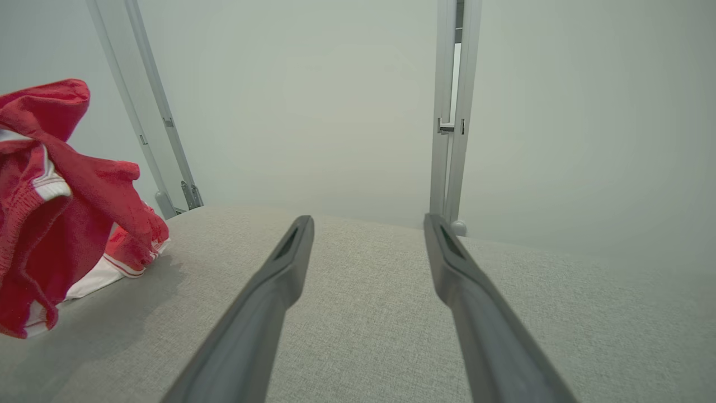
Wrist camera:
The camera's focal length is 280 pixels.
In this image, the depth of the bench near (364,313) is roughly 29.9 centimetres.
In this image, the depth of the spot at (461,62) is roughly 57.2 centimetres.
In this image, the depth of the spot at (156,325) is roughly 30.7 centimetres.
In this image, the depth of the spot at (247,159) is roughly 95.0 centimetres.
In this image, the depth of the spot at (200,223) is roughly 53.6 centimetres.
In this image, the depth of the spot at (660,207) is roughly 51.7 centimetres.
